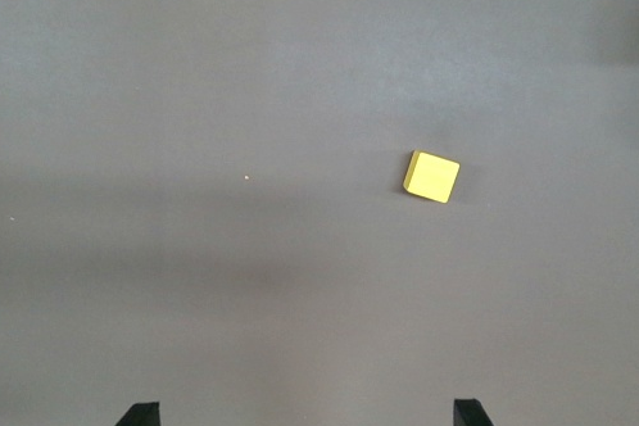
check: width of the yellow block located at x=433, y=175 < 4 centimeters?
Nope
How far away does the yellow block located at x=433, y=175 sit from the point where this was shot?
~22.9 inches
